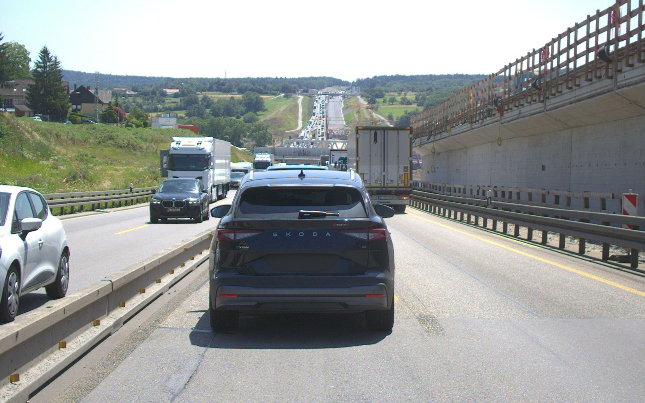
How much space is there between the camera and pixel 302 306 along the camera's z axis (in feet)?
33.7

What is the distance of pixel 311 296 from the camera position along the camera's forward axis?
10281 mm

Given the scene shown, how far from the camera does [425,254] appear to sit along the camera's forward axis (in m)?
23.6

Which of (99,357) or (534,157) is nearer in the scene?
(99,357)

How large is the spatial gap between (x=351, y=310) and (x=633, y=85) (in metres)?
22.3

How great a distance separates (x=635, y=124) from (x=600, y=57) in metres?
2.26

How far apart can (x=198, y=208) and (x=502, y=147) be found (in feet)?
81.6

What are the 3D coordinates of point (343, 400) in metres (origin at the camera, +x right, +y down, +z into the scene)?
(0.16, 1.40, 7.98)

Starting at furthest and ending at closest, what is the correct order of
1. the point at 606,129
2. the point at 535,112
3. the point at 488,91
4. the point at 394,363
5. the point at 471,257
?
the point at 488,91 > the point at 535,112 > the point at 606,129 > the point at 471,257 > the point at 394,363

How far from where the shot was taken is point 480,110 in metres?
60.9

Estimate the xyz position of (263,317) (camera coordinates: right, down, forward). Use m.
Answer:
(-0.52, 1.10, 10.61)

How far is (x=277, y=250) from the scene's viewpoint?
33.9 feet

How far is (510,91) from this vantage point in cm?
5094

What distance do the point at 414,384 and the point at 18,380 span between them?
294 cm

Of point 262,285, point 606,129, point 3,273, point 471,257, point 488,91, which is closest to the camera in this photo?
point 262,285

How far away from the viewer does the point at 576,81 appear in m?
37.2

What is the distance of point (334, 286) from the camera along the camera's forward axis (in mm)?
10371

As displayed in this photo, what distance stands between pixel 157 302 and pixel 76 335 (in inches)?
166

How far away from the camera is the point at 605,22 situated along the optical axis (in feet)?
108

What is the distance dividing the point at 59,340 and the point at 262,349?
2.12m

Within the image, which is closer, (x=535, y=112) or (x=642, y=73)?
(x=642, y=73)

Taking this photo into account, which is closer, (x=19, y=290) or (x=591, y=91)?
(x=19, y=290)

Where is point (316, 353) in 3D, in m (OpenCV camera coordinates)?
(-0.03, 1.36, 10.09)
